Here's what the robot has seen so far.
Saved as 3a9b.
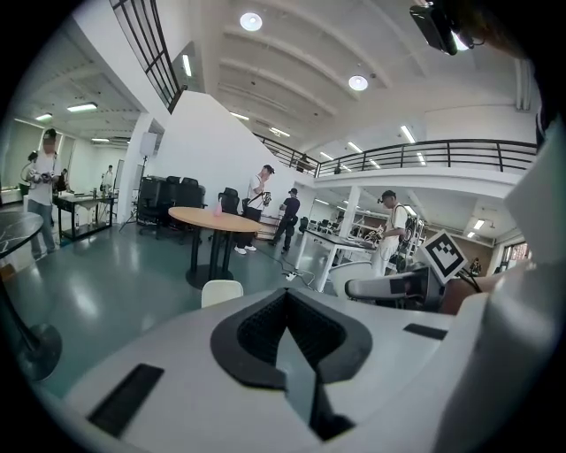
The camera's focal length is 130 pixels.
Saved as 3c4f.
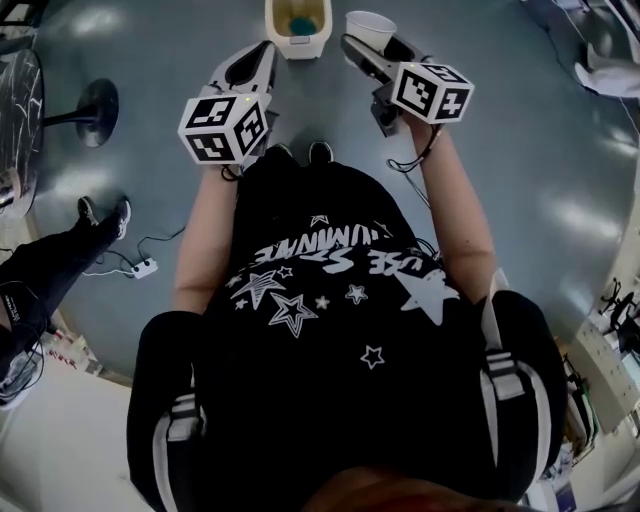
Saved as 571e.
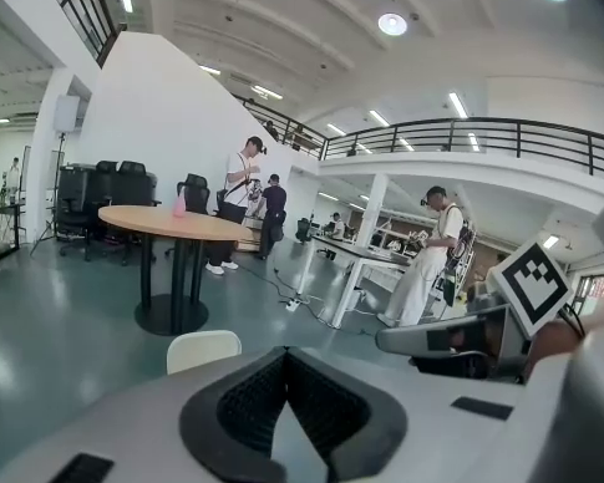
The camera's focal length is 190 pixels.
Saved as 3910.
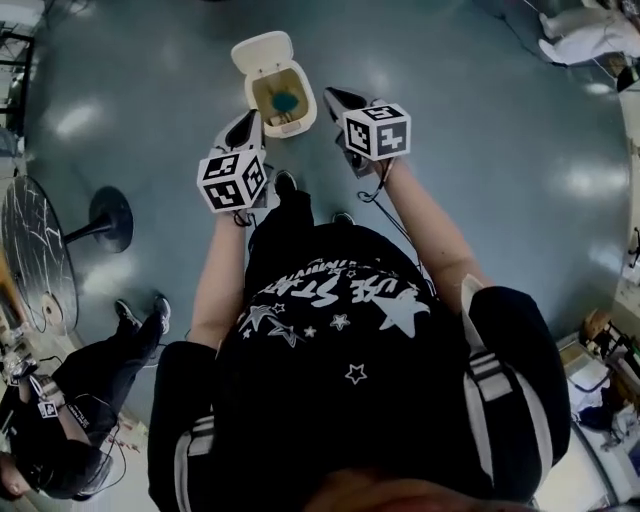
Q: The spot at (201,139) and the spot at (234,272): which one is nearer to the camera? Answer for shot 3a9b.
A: the spot at (234,272)
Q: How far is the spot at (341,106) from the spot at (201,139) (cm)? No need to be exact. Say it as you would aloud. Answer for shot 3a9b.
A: five hundred eighty centimetres
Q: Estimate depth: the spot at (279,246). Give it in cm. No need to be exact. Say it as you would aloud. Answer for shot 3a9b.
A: three hundred thirty-five centimetres
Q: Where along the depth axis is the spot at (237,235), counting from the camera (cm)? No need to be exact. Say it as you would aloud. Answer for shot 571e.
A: ninety-seven centimetres
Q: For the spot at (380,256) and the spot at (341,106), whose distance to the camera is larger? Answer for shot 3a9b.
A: the spot at (341,106)
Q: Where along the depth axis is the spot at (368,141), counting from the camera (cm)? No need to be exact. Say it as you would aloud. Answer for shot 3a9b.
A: four hundred ninety centimetres
